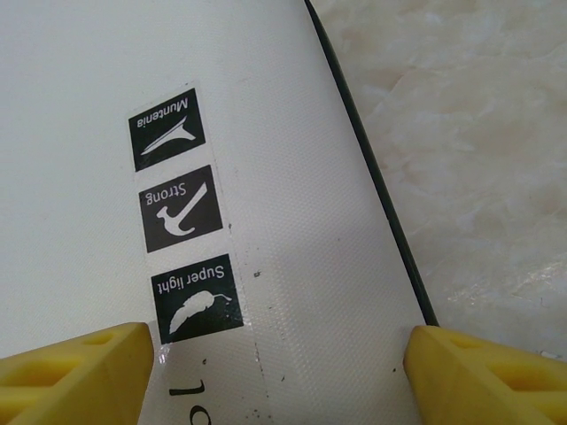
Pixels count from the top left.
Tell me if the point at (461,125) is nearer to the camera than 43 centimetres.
Yes
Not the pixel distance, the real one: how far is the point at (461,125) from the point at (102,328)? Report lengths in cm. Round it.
30 centimetres
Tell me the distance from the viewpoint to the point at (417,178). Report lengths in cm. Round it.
30 centimetres
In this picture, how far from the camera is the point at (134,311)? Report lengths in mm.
108 millimetres
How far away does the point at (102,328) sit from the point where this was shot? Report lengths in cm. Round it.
11 centimetres
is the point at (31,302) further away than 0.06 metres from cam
Yes
